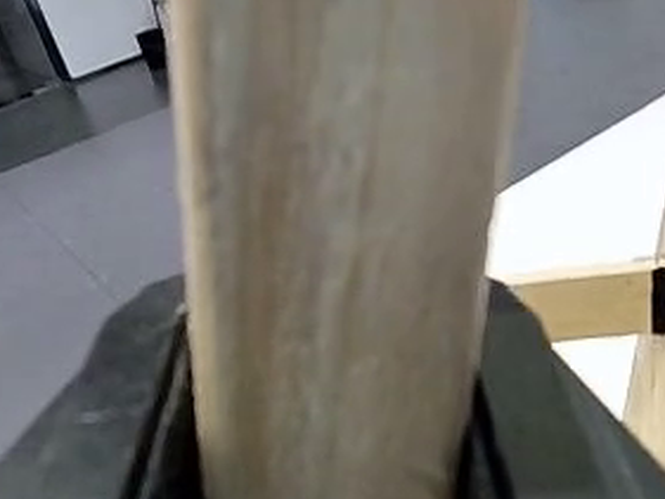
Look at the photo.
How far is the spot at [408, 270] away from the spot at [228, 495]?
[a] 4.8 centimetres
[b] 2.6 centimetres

[b] 2.6 centimetres

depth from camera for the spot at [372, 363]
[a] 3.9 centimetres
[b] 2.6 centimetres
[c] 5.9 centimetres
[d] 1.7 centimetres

[c] 5.9 centimetres

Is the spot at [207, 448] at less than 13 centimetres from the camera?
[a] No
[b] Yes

[b] Yes

